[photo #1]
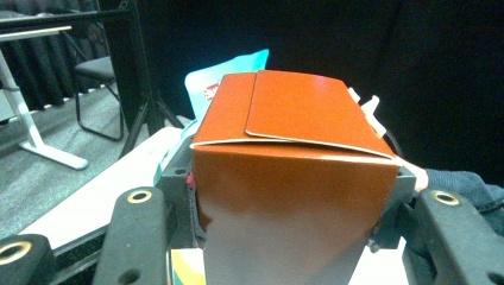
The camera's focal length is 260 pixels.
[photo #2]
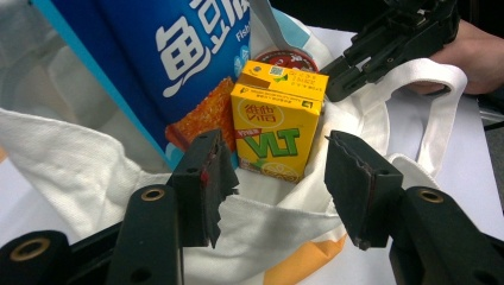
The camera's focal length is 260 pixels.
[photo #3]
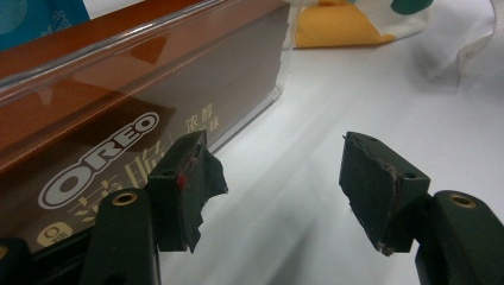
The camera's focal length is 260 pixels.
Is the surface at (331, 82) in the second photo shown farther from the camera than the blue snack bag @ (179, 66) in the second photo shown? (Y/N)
Y.
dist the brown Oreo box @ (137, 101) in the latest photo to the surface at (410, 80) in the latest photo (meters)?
Around 0.20 m.
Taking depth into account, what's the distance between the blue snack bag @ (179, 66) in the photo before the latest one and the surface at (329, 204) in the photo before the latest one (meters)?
I'd say 0.13 m.
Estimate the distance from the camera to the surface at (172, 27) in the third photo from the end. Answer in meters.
It's roughly 1.42 m from the lens.
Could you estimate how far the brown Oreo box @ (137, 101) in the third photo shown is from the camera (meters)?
I'd say 0.08 m.
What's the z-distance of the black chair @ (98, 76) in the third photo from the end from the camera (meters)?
About 1.52 m.
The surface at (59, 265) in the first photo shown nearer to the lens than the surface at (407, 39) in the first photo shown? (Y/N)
Y.
